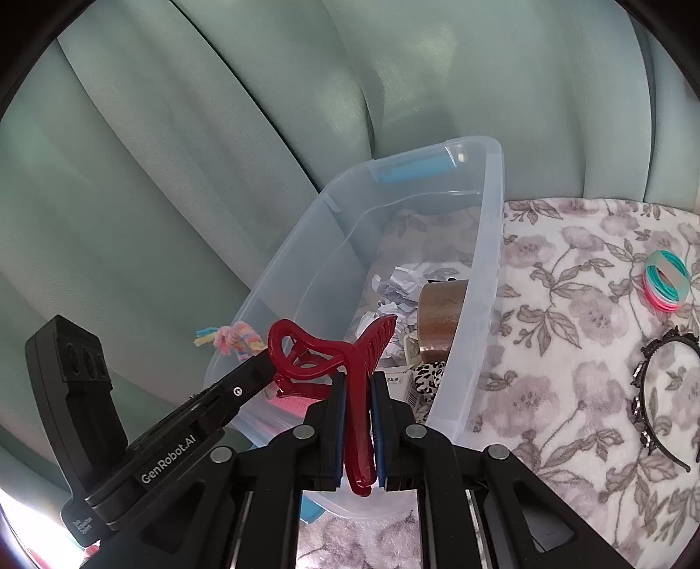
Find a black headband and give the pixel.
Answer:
[639,381]

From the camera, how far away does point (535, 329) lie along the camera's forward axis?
0.230 m

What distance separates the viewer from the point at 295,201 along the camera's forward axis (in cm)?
32.9

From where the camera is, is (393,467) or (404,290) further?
(404,290)

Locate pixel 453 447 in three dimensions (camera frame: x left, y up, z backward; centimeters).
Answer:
(-3.0, -4.2, -6.8)

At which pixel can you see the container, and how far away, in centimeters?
(485,279), 11.8 centimeters

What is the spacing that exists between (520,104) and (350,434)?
0.340 m

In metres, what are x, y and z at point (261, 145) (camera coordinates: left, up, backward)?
(0.111, 0.195, -0.267)

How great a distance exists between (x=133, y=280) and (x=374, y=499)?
0.320 meters

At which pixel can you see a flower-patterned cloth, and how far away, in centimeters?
(568, 350), 19.6 centimeters

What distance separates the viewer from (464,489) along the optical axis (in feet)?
0.167

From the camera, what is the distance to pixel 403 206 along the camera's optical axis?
0.311 metres

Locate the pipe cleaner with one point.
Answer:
(232,336)

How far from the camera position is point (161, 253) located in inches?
10.18

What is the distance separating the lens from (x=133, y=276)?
0.233 meters

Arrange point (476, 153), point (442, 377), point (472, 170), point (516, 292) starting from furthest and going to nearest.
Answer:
1. point (516, 292)
2. point (472, 170)
3. point (476, 153)
4. point (442, 377)

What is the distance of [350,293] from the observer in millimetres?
365

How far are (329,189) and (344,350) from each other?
0.786ft

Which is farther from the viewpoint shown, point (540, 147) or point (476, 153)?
point (540, 147)

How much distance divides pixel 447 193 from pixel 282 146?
20.8 cm

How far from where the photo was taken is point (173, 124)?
0.192 metres
